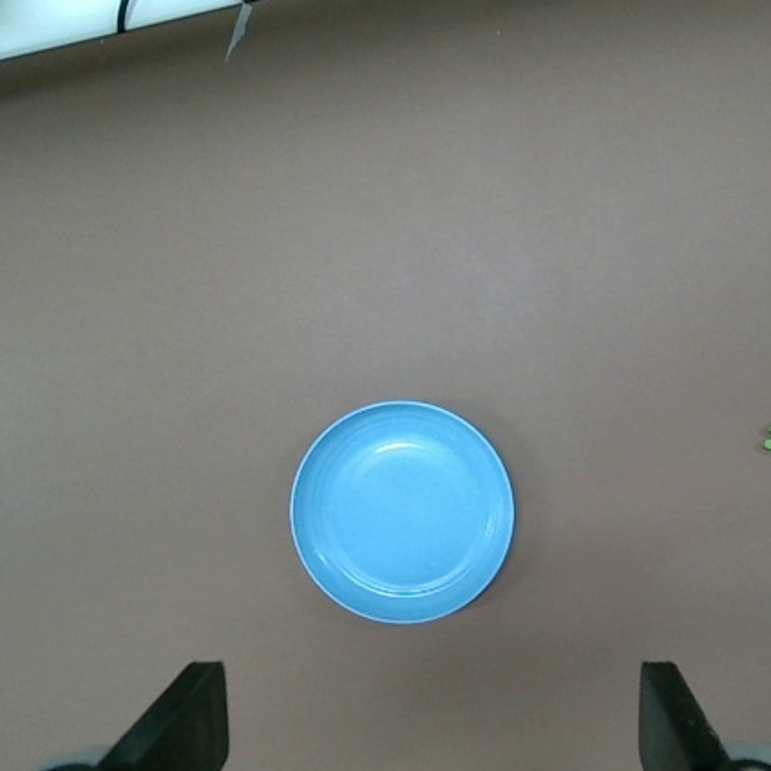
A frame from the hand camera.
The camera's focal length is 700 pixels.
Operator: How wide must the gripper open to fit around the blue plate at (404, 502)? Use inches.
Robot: 7.8 in
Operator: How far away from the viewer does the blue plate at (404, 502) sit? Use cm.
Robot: 63.4 cm
